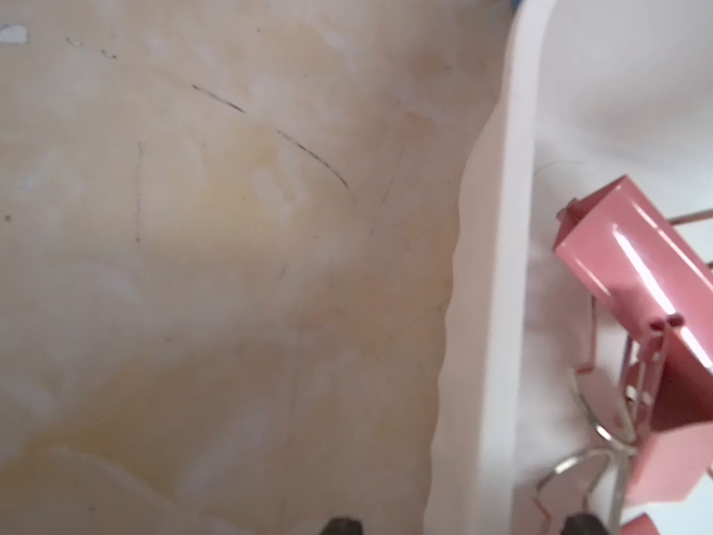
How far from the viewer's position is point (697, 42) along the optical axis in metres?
0.118

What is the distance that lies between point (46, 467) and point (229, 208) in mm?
66

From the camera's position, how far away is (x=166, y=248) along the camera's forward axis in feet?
0.438

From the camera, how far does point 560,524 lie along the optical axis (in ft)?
0.417

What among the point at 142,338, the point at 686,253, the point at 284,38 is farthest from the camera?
the point at 284,38

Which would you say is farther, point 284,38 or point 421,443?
point 284,38

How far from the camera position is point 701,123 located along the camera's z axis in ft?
0.467

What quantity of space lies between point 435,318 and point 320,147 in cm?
5.7

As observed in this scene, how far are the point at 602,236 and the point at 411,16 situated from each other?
95 millimetres

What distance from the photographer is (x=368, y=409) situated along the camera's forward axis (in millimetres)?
131

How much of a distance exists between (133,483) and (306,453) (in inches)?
1.46

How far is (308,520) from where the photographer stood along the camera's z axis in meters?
0.123

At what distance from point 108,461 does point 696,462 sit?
13.7cm

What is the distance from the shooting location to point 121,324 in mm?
128

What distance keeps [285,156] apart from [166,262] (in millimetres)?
40

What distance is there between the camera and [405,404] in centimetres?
13.2

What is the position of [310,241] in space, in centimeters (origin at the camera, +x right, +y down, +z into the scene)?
(-1.1, -0.7, 13.9)

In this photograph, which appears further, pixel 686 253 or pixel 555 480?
pixel 555 480

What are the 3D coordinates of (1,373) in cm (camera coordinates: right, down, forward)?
(-7.4, 2.2, 12.3)

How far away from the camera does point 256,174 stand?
141 millimetres

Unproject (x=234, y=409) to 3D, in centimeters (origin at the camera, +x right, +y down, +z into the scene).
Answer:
(-2.8, 3.2, 12.7)

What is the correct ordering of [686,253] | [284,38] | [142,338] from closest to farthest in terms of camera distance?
[686,253]
[142,338]
[284,38]
